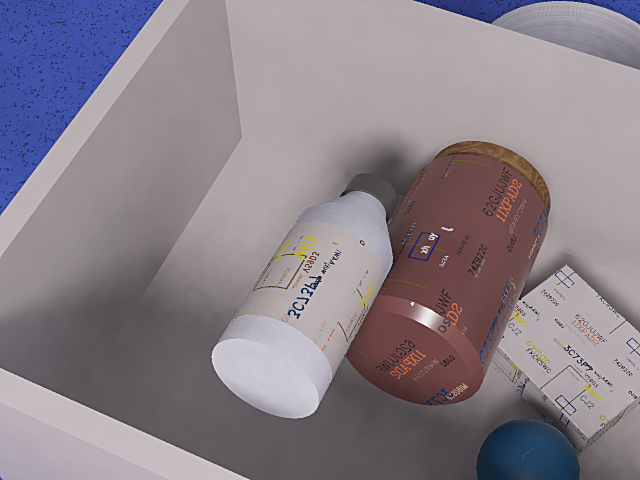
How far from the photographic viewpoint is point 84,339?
0.581 meters

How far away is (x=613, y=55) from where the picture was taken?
0.732 metres

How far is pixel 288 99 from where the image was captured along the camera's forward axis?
0.651 meters

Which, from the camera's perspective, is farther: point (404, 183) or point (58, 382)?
point (404, 183)

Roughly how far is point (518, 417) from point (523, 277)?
91 mm

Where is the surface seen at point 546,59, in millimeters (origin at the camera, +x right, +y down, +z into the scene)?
(122, -97, 525)

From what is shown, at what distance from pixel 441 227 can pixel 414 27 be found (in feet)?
0.372

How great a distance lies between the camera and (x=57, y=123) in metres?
0.724

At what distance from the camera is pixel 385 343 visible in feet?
1.746

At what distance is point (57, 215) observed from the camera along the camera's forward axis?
1.634 feet

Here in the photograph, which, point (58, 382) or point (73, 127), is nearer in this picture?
point (73, 127)

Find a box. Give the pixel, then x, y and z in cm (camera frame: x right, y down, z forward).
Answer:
(571, 358), at (15.0, 7.1, 58.2)

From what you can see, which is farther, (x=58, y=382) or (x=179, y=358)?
(x=179, y=358)

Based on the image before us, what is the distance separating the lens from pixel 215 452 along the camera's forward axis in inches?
22.92

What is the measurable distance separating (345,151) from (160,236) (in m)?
0.140

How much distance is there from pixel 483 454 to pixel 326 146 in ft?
0.800

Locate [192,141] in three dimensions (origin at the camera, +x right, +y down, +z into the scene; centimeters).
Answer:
(-8.2, -6.3, 62.8)

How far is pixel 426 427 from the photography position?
589 millimetres
